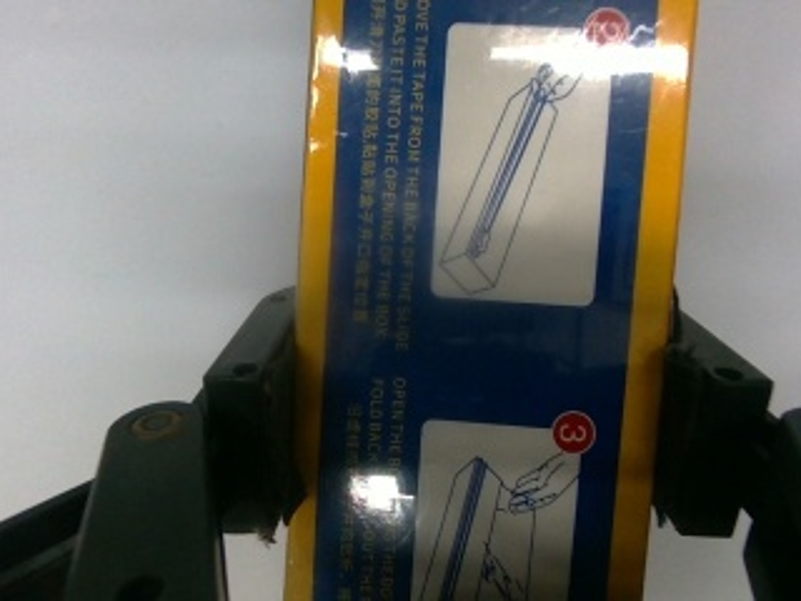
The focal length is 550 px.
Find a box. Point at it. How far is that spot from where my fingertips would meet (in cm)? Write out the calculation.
Where the fingertips would meet: at (447, 331), depth: about 11.2 cm
Box: at (496, 143), depth: about 7.7 cm
Ahead = object depth - fingertip depth = 7.7 - 11.2 = -3.5 cm
Right of the fingertips: about 0.4 cm
Down from the fingertips: about -2.9 cm
Total distance = sqrt(ahead^2 + right^2 + down^2) = sqrt((-3.5)^2 + 0.4^2 + (-2.9)^2) = 4.6 cm
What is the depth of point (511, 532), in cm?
8.1
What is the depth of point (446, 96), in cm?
7.7
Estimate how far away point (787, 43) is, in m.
0.125
